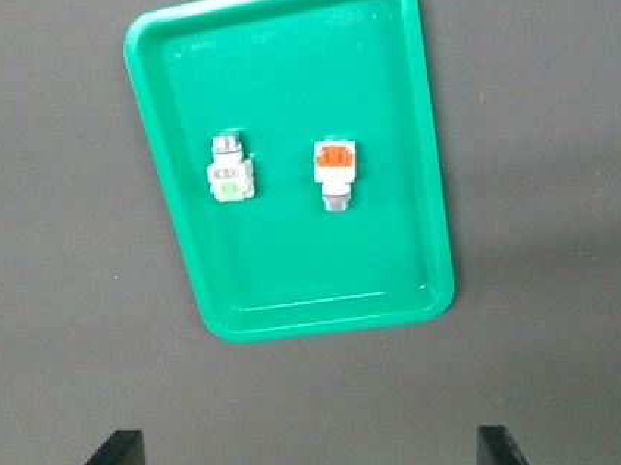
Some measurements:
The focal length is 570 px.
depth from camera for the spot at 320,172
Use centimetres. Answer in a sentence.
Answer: The distance between the lens and the spot at 320,172 is 53.4cm.
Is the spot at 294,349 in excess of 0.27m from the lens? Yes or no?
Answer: yes
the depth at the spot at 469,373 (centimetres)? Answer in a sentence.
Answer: The camera sees the spot at 469,373 at a depth of 61.1cm.
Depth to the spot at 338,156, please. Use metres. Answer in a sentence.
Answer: The spot at 338,156 sits 0.528m from the camera.
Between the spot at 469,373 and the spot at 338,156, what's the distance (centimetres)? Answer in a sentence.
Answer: The actual distance between the spot at 469,373 and the spot at 338,156 is close to 28.3cm.
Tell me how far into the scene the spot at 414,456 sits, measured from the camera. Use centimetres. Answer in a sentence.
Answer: Seen from the camera, the spot at 414,456 lies at a depth of 65.9cm.
